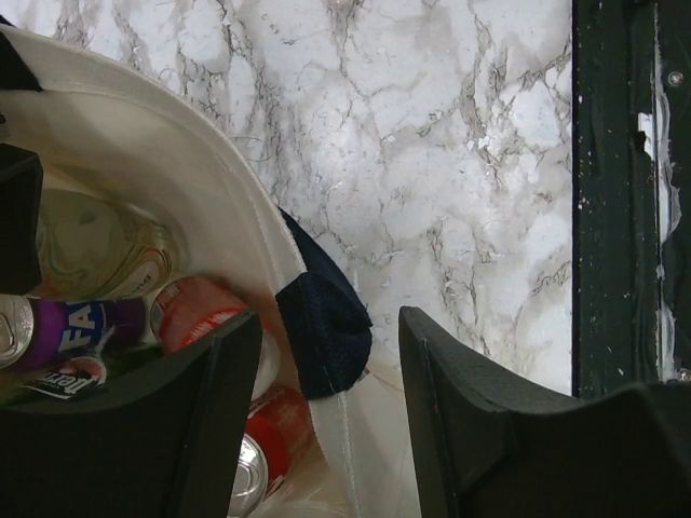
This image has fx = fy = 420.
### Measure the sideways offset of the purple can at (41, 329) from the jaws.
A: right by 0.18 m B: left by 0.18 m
B

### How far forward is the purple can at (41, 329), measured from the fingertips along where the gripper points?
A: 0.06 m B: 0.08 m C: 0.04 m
A

